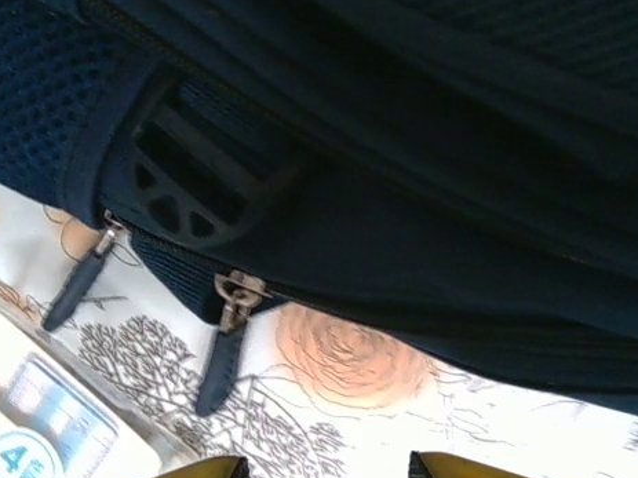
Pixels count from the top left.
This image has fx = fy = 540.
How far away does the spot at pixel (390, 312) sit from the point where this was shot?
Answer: 0.106 m.
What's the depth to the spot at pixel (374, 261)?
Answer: 0.102 m.
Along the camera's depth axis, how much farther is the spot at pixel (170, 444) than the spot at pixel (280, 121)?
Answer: 0.051 m.
